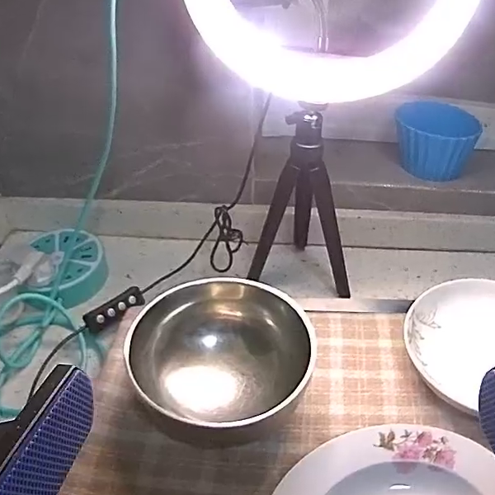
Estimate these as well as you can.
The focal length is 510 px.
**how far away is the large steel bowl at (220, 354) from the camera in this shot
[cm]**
Estimated at 41.1 cm.

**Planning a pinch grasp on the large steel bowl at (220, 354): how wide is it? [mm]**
About 144 mm across.

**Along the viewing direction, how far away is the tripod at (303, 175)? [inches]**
The camera is 19.6 in from the tripod at (303, 175).

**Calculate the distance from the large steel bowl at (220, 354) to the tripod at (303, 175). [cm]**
About 19.2 cm, straight-line.

